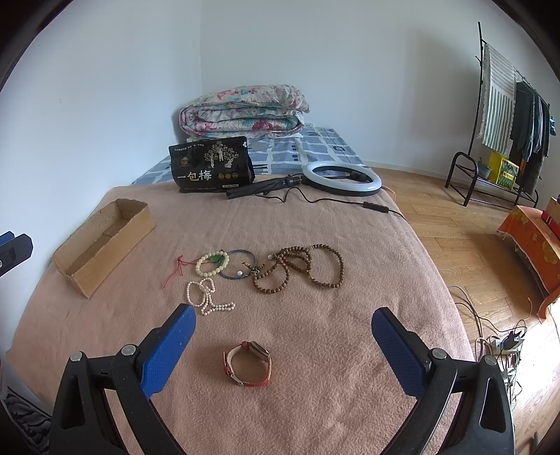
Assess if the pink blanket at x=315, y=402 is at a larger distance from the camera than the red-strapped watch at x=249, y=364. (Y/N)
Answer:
N
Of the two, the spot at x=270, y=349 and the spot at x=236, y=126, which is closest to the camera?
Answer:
spot at x=270, y=349
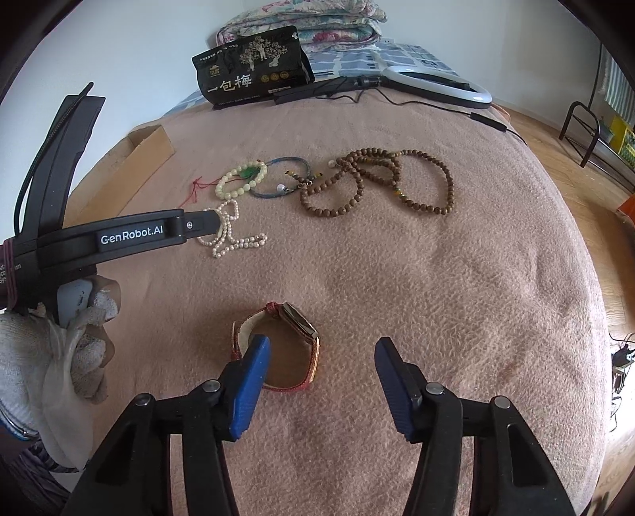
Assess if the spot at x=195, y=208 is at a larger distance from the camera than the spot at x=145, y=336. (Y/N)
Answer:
Y
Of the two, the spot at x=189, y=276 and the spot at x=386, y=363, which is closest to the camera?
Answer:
spot at x=386, y=363
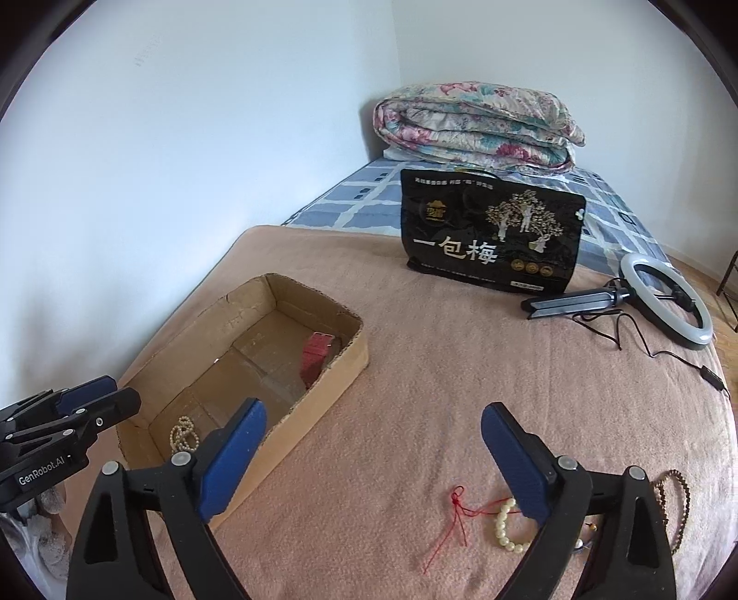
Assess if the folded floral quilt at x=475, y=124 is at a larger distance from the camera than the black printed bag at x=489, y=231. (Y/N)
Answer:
Y
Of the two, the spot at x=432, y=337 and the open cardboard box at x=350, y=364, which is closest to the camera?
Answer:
open cardboard box at x=350, y=364
